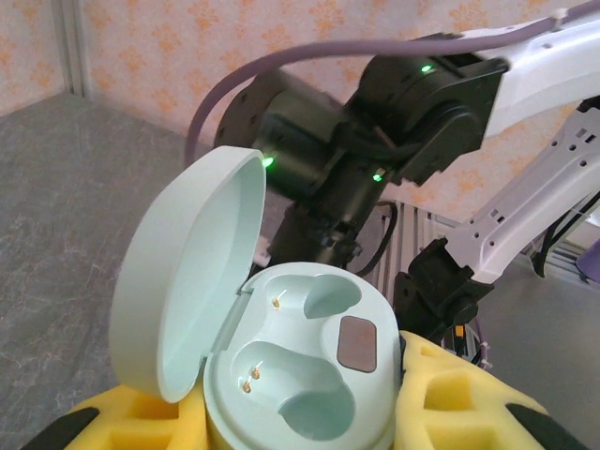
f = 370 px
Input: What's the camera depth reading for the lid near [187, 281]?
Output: 3.1 inches.
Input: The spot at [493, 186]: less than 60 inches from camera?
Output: Yes.
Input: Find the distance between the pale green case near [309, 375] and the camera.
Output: 3.0 inches.
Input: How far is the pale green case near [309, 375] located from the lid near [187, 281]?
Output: 1.3 inches.
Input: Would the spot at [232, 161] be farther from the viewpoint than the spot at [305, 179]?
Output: No.
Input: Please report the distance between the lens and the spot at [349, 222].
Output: 10.3 inches.
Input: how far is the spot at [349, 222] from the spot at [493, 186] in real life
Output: 22.1 inches.
